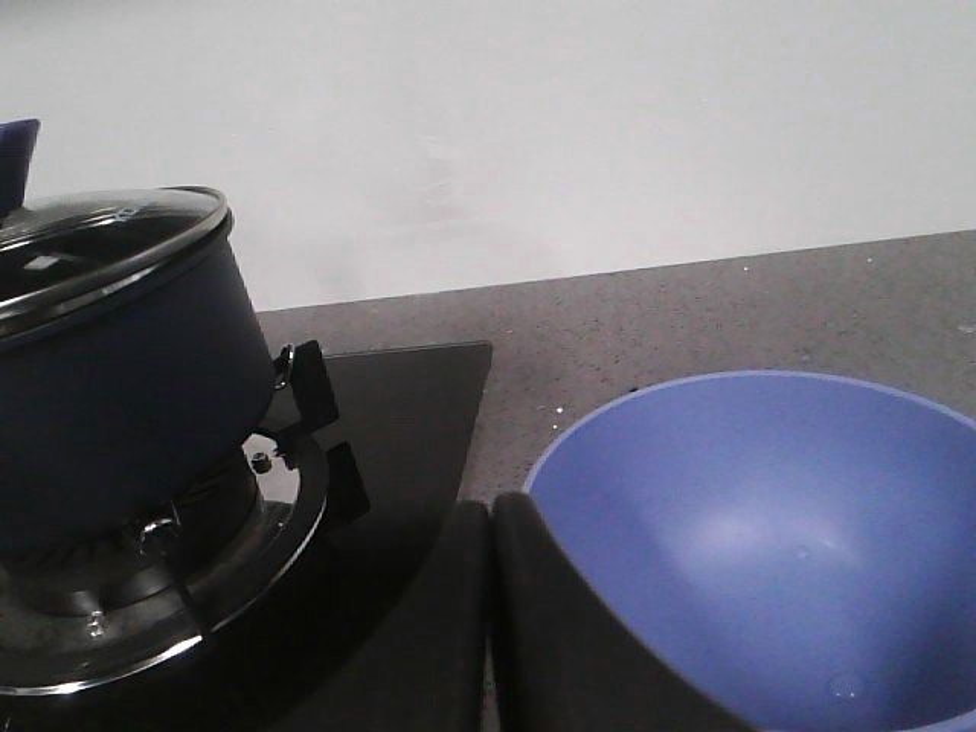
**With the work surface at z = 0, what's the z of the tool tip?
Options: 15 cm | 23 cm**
15 cm

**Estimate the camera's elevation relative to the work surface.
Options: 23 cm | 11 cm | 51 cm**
23 cm

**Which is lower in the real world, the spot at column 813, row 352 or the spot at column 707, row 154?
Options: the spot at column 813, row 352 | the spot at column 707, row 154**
the spot at column 813, row 352

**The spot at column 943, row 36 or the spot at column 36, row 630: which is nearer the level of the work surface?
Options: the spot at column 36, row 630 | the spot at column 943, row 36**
the spot at column 36, row 630

